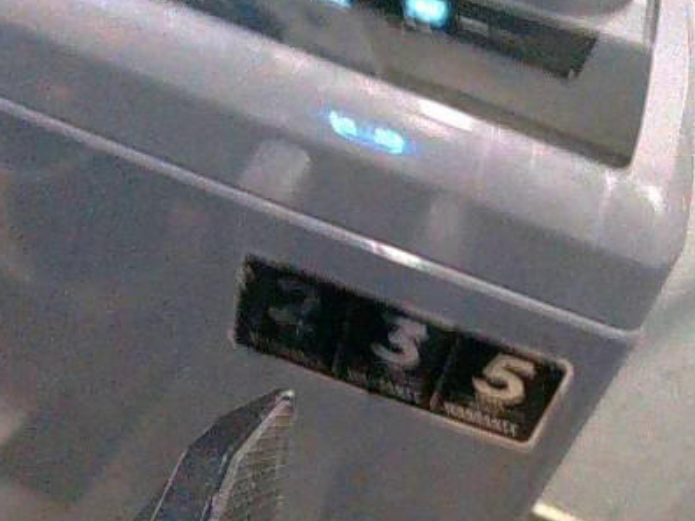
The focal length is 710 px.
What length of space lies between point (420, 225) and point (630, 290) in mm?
81

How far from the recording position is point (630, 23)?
0.373m

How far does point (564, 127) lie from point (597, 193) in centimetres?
3.5

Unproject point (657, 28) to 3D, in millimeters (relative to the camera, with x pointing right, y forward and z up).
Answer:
(166, 373, 125)

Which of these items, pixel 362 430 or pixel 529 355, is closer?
pixel 529 355

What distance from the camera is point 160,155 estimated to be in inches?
11.38

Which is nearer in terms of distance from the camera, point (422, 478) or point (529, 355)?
point (529, 355)

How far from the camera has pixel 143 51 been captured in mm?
283

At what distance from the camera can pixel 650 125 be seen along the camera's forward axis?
11.32 inches

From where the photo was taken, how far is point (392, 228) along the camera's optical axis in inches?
10.56

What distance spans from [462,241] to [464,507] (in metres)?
0.140

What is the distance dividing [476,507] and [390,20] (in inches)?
8.84

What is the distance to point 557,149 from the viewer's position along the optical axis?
0.863 ft

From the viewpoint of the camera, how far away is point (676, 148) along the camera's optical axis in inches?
10.94

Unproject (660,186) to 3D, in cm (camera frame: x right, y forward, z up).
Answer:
(11.7, 25.6, 2.8)

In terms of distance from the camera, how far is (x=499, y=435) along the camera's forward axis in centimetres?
29.5

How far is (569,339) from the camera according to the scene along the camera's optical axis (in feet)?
0.865

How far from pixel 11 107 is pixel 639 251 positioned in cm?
25.2

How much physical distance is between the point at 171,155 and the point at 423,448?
0.534ft

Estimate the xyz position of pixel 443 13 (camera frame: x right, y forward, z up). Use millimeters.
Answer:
(45, 334, 114)
